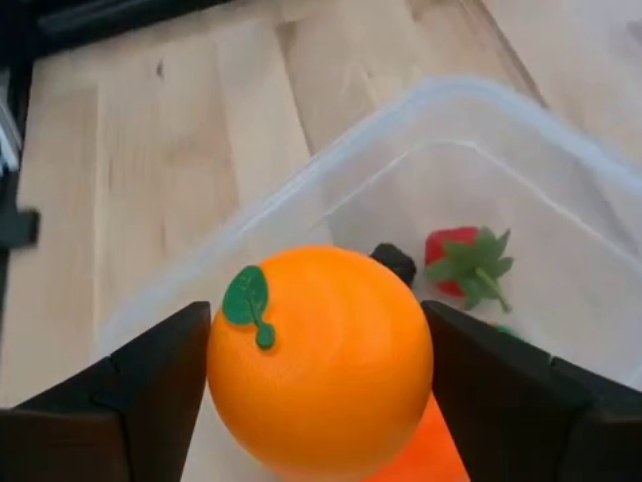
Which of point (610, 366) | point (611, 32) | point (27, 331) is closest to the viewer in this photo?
point (610, 366)

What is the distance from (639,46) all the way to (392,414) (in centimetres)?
29.5

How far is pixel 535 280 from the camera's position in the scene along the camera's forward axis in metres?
0.216

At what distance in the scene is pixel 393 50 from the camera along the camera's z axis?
29.3cm

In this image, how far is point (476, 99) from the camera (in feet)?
0.878

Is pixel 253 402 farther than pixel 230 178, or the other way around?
pixel 230 178

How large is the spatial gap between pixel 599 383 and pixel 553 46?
0.891ft

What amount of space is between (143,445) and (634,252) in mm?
235

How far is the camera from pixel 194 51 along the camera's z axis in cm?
31.6

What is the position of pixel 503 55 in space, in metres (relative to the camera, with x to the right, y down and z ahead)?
(0.113, -0.116, 0.280)

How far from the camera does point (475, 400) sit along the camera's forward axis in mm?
85

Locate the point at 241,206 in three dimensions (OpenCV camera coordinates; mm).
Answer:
(-47, -20, 250)

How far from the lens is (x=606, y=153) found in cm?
24.2

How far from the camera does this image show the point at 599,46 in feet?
0.902

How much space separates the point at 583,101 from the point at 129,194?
276 mm

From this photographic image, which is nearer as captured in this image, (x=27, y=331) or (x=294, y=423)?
(x=294, y=423)

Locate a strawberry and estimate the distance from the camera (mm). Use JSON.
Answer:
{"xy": [464, 263], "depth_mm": 191}

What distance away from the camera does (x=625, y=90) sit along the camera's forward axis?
25.9cm
